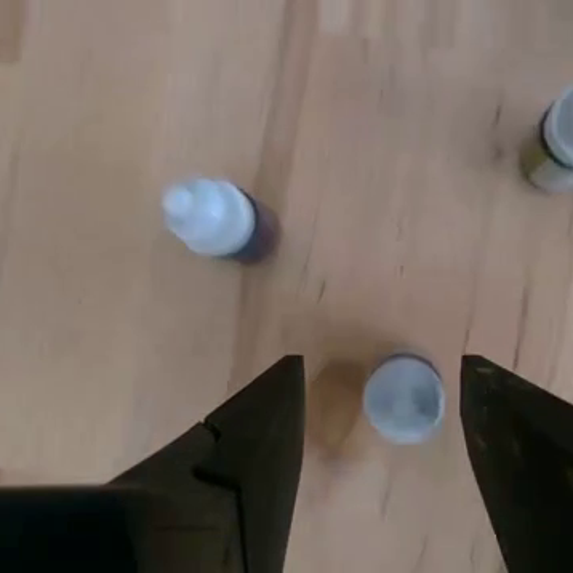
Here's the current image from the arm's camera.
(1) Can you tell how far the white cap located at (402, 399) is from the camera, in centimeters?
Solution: 10.3
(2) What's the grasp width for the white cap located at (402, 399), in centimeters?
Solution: 1.6
